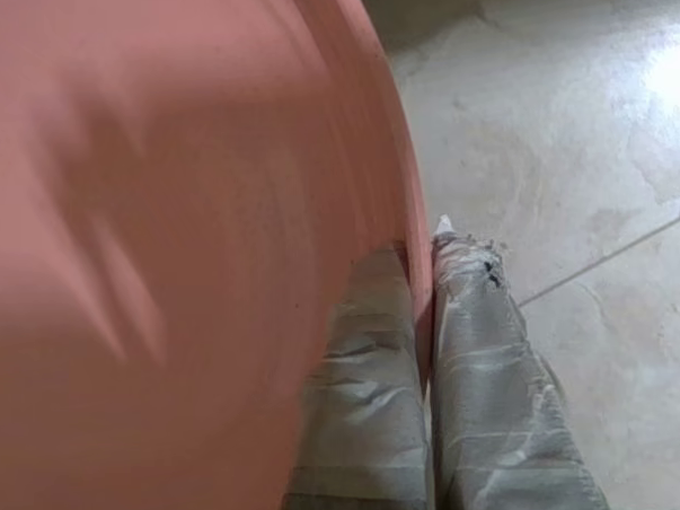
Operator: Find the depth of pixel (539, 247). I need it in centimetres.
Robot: From where the picture was taken, pixel (539, 247) is about 67.3 centimetres away.
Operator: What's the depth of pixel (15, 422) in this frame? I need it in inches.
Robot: The distance from the camera to pixel (15, 422) is 7.5 inches.
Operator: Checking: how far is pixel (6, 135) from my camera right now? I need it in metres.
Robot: The z-distance from the camera to pixel (6, 135) is 0.179 metres.
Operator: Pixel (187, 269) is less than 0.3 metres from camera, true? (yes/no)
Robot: Yes.
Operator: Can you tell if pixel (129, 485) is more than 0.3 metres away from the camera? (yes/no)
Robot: No.
